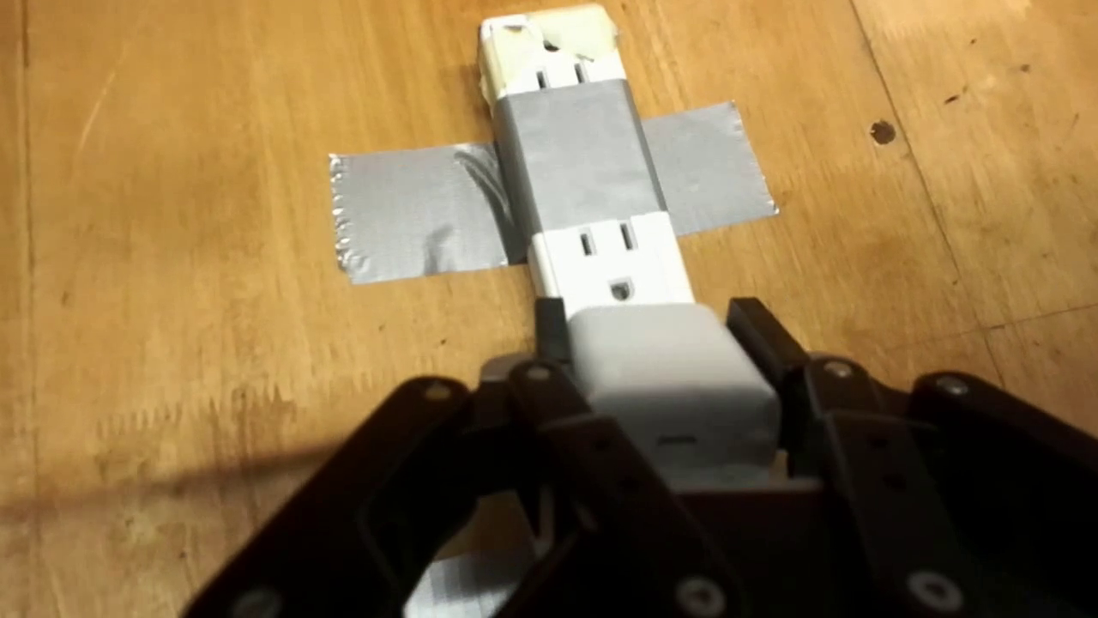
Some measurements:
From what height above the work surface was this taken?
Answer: about 205 mm
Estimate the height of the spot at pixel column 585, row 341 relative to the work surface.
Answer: about 46 mm
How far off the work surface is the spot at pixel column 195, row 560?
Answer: about 0 mm
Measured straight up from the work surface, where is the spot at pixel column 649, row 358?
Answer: about 55 mm
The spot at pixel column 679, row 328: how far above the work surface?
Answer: about 47 mm
